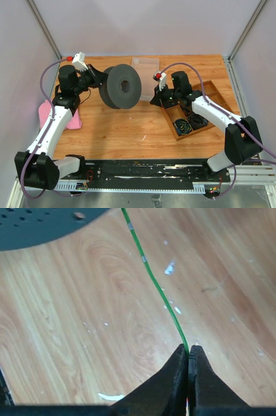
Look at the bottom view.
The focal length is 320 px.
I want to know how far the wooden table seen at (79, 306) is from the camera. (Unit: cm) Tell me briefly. Looks like 35.7 cm.
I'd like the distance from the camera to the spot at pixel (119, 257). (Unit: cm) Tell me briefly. 34.3 cm from the camera.
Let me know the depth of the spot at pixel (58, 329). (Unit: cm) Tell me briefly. About 36.5 cm from the camera.
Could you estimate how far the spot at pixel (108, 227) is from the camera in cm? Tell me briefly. Depth: 35.4 cm.
